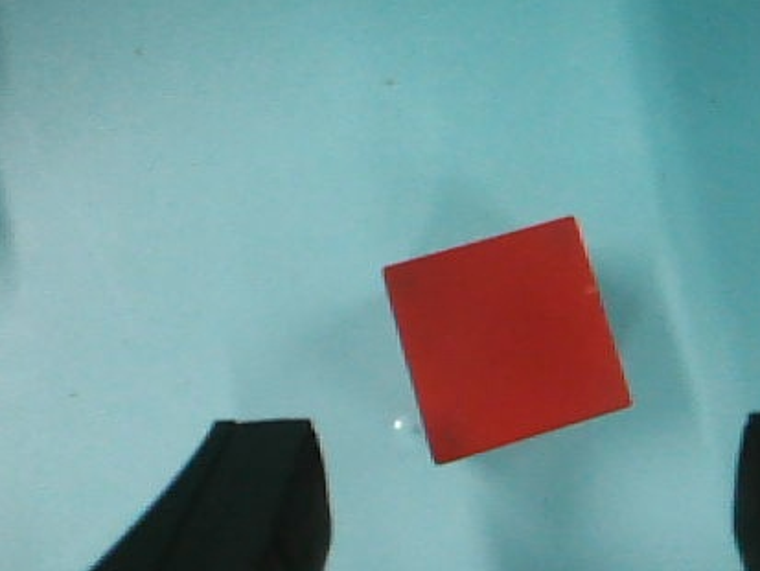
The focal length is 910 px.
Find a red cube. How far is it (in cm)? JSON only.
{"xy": [508, 345], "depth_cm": 16.0}
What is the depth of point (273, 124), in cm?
19.9
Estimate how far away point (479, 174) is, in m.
0.20
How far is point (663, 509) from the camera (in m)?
0.20
